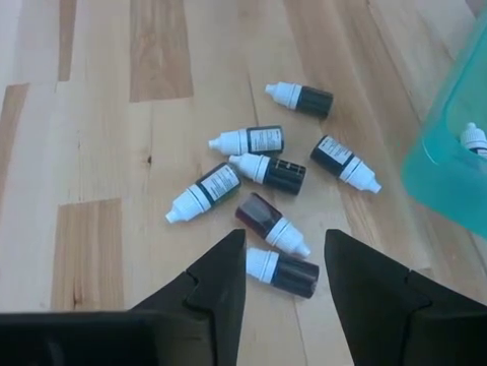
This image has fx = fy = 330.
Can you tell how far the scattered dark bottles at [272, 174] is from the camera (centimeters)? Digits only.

20

